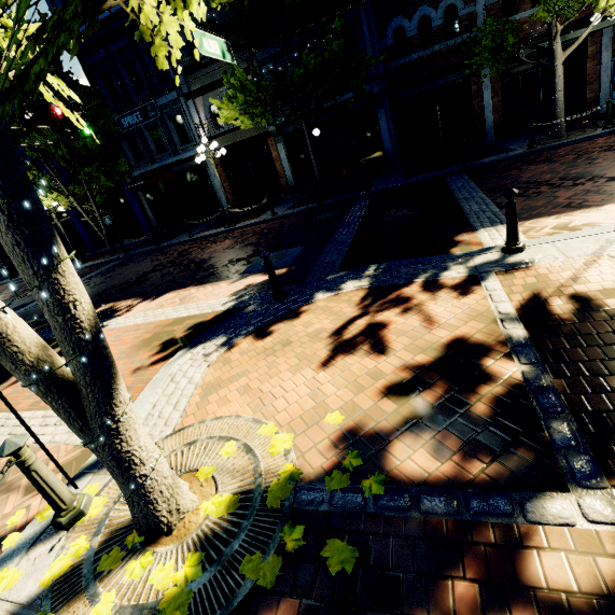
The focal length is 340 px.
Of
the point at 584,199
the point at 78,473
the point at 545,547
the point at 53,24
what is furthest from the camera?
the point at 584,199

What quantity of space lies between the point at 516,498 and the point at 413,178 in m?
12.4

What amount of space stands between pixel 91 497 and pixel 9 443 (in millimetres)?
838

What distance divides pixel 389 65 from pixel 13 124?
54.9ft

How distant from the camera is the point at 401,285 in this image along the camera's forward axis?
5.07 m

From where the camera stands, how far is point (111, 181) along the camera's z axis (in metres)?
18.4

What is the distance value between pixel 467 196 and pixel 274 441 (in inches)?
322

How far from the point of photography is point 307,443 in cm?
286

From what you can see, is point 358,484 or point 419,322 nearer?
point 358,484

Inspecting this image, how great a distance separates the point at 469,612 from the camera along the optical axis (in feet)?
5.48

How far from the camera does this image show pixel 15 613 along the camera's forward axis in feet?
7.54

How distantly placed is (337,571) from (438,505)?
0.70 m

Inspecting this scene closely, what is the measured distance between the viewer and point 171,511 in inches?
97.7

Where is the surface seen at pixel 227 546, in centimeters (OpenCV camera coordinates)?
(-51, 154, 226)

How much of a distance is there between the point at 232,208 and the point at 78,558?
14.0 meters

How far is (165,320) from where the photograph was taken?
7003mm

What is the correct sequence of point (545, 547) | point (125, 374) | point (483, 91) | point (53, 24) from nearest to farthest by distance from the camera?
point (53, 24)
point (545, 547)
point (125, 374)
point (483, 91)

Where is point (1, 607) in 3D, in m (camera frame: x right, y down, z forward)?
(-2.05, 2.01, 2.36)

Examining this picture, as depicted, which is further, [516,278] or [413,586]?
[516,278]

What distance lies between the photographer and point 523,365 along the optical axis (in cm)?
290

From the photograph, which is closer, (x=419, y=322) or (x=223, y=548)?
(x=223, y=548)

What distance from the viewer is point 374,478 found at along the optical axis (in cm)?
238

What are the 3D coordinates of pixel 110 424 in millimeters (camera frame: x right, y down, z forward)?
(-1201, 713, 2116)
